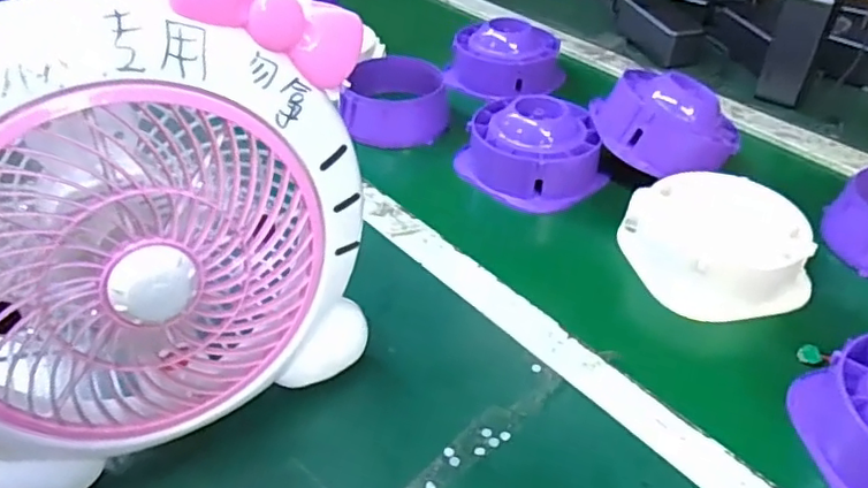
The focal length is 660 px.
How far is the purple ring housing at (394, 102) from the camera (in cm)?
74.5
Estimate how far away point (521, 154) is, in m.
0.618
